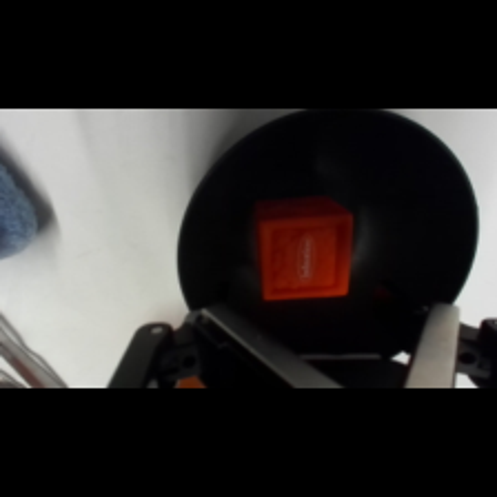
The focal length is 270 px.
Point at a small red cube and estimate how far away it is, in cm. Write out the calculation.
Pixel: (302, 249)
Edges: (257, 251), (352, 245)
Size in the image = sqrt((352 - 257)^2 + (251 - 245)^2) = 95 px
True size: about 5.9 cm
Distance = focal length * true size / size in the image = 270 * 5.9 / 95 = 16.8 cm
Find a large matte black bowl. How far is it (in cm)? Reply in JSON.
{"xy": [222, 200], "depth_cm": 17.4}
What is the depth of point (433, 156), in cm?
14.5
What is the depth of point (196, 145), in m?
0.184
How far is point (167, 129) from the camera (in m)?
0.180
